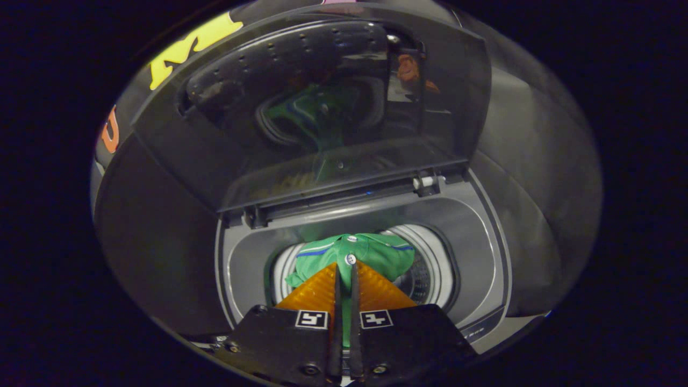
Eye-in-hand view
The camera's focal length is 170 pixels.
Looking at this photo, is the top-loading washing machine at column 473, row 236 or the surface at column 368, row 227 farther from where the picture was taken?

The surface at column 368, row 227

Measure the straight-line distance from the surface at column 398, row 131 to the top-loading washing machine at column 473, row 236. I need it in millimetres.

160 mm

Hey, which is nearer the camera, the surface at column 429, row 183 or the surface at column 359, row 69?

The surface at column 359, row 69

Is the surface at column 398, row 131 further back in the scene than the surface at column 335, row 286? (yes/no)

Yes

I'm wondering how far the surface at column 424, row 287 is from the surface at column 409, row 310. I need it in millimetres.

149 mm

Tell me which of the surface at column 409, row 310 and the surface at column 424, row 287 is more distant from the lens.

The surface at column 424, row 287

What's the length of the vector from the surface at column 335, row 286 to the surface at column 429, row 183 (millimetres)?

165 mm

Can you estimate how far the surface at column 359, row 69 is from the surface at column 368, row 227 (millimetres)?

198 mm

